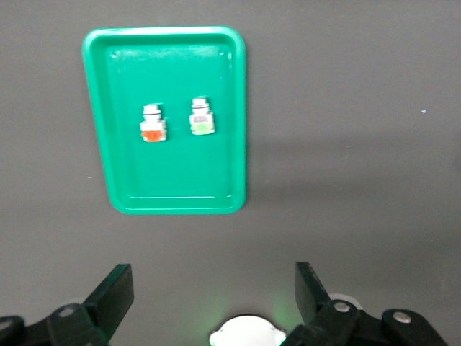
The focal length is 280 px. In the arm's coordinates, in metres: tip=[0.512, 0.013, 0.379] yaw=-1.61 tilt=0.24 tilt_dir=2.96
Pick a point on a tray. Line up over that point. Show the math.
Tray: pixel (188, 173)
Spot straight below the gripper: (233, 146)
Gap right in the picture ≈ -0.090 m
Gap up in the picture ≈ -0.058 m
Picture right, in the arm's axes = (cos(yaw), sin(yaw)) = (cos(-1.61), sin(-1.61)) = (-0.039, -0.999)
Picture up, in the arm's axes = (-sin(yaw), cos(yaw)) = (0.999, -0.039)
Move = gap right · picture right + gap up · picture up = -0.090 · (-0.039, -0.999) + (-0.058) · (0.999, -0.039) = (-0.054, 0.092) m
Target = tip + move = (0.512, 0.013) + (-0.054, 0.092) = (0.458, 0.105) m
Distance to move = √((-0.054)² + 0.092²) = 0.107 m
Lined up before the move (within 0.02 m)? 0.107 ≥ 0.02, so no
